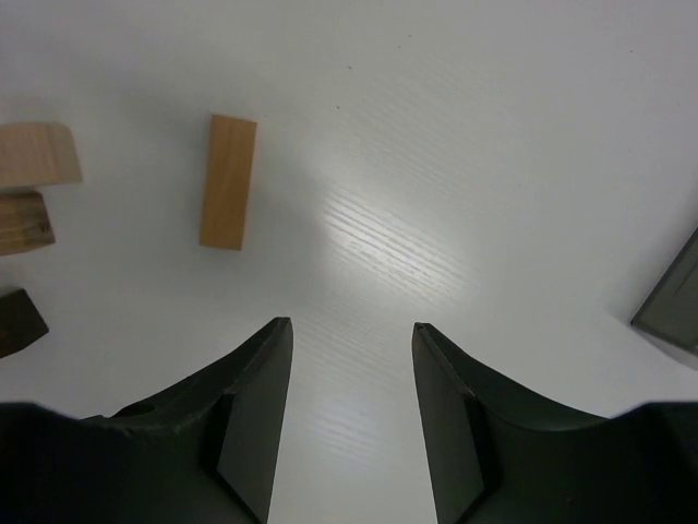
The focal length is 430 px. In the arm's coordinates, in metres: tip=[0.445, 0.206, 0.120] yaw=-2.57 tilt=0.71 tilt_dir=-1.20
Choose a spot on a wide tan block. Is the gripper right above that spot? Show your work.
Wide tan block: at (37, 150)
Going straight down, the gripper lands at: (316, 267)
Gap right in the image ≈ -0.140 m
Gap up in the image ≈ 0.069 m
Image right, in the arm's axes = (cos(yaw), sin(yaw)) = (cos(-2.57), sin(-2.57)) = (-0.841, -0.541)
Image up, in the arm's axes = (-sin(yaw), cos(yaw)) = (0.541, -0.841)
Move = gap right × image right + gap up × image up = -0.140 × (-0.841, -0.541) + 0.069 × (0.541, -0.841) = (0.155, 0.018) m
New position = tip + move = (0.445, 0.206) + (0.155, 0.018) = (0.600, 0.224) m
Length of the move = √(0.155² + 0.018²) = 0.156 m
Lined up (within 0.02 m)? 0.156 ≥ 0.02, so no
